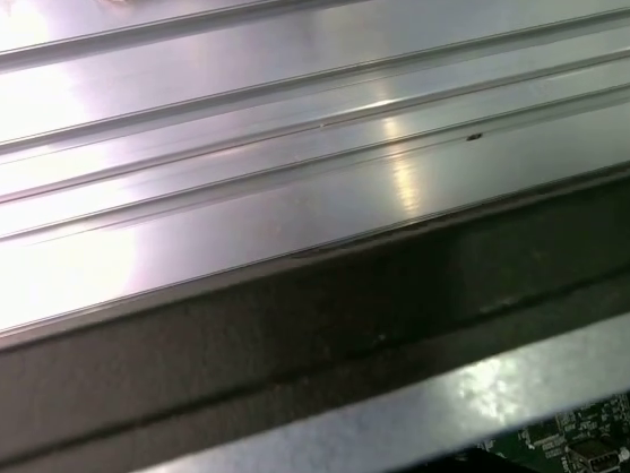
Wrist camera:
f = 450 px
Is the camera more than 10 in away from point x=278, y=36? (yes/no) No.
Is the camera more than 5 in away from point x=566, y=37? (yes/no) Yes.
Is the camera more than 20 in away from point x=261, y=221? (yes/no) No.
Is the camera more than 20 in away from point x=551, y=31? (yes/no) No.
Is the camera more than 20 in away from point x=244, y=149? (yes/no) No.
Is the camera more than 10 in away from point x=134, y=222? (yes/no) No.
